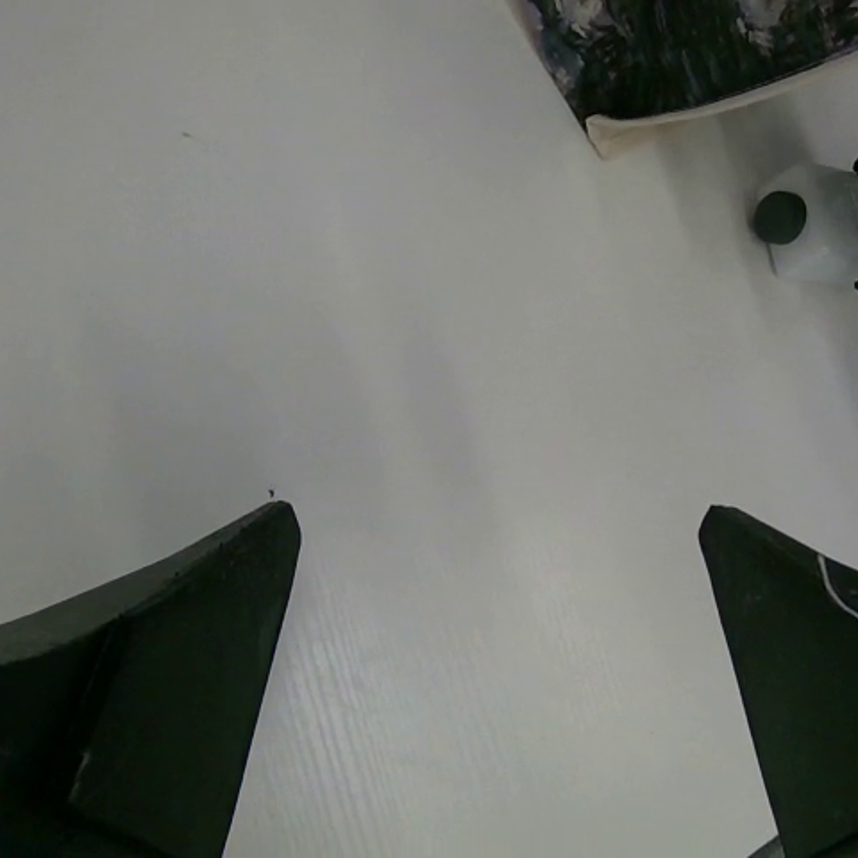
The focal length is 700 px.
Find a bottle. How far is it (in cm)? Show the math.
Pixel: (824, 242)
Edge pixels: (820, 284), (837, 169)
Size in the image = √((837 - 820)² + (284 - 169)²) = 116 px
Actual size ≈ 8.1 cm
Depth = focal length · actual size / size in the image = 700 · 8.1 / 116 = 48.9 cm
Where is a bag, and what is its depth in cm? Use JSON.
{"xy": [708, 54], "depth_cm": 36.9}
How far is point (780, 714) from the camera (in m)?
0.111
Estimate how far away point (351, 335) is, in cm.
34.0
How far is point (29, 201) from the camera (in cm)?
28.4
